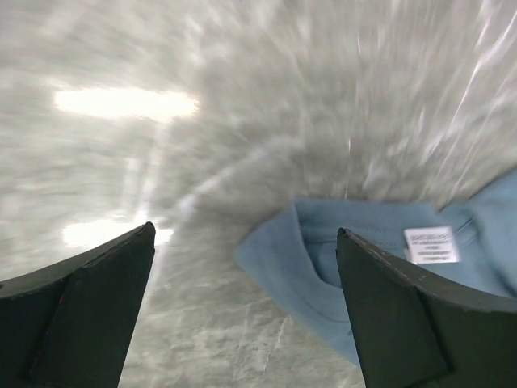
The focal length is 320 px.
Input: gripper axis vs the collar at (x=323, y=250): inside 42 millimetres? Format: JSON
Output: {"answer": false}
